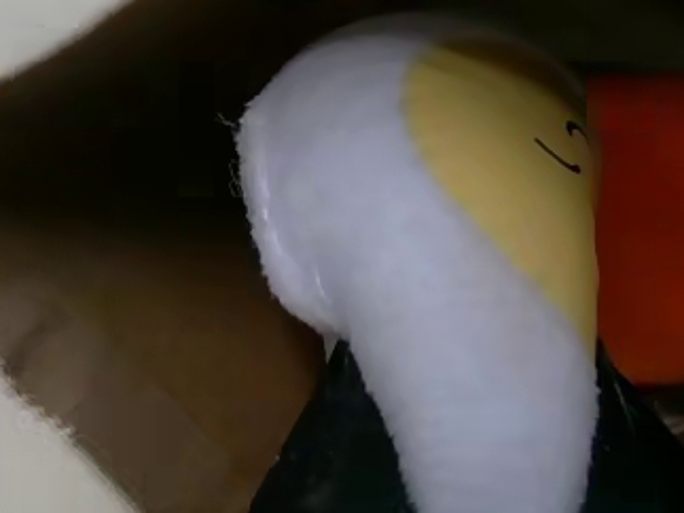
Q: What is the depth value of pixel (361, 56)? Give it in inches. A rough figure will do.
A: 3 inches
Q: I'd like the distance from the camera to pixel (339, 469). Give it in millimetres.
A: 62 millimetres
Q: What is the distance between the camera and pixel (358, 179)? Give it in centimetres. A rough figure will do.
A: 7 centimetres
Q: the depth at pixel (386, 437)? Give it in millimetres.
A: 63 millimetres
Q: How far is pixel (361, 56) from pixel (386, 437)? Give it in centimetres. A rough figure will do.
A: 4 centimetres
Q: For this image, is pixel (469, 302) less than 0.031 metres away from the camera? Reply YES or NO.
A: NO
